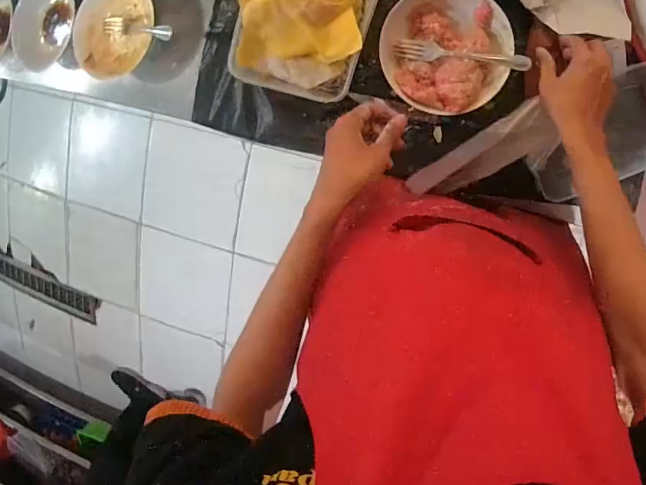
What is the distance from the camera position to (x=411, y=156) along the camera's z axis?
664 millimetres

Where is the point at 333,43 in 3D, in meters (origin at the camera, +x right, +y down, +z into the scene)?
(0.003, -0.244, 0.553)

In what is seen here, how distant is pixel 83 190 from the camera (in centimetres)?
172.2

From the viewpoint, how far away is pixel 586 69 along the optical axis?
1.502ft

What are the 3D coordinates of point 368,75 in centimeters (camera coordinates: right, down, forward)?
(5.4, -22.4, 60.9)

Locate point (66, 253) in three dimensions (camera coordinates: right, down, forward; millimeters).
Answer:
(-1123, 53, 1822)

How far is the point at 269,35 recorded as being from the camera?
0.575 meters

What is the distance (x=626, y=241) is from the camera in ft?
1.340

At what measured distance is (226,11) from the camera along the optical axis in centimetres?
61.9

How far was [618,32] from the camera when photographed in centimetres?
46.6

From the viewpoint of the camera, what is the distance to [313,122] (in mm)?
644

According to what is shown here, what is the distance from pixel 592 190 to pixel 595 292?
0.109 metres

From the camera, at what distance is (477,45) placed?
1.775 ft
